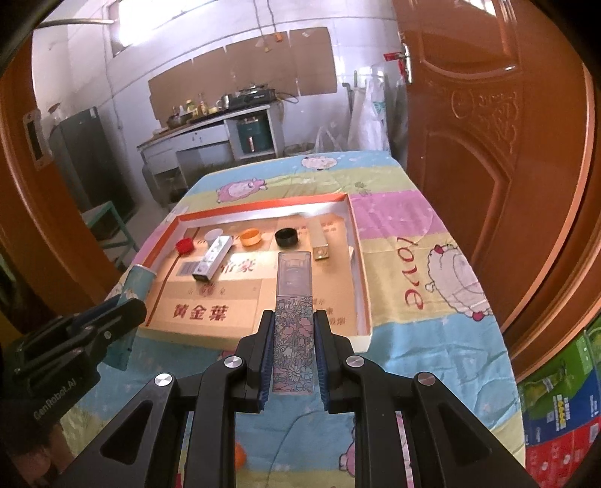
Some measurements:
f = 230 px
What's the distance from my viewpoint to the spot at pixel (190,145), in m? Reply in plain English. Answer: The spot at pixel (190,145) lies at roughly 1.515 m from the camera.
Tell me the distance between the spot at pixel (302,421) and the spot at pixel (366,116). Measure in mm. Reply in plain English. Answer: The 3D distance between the spot at pixel (302,421) and the spot at pixel (366,116) comes to 1431 mm.
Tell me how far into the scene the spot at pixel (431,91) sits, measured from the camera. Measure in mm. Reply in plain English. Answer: The distance from the camera to the spot at pixel (431,91) is 542 mm.
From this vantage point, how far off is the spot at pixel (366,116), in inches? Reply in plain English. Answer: Relative to the camera, the spot at pixel (366,116) sits at a depth of 44.8 in.
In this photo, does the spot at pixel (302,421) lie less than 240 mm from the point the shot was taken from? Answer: Yes.
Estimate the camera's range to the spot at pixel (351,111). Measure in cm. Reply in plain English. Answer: From the viewpoint of this photo, the spot at pixel (351,111) is 168.3 cm away.
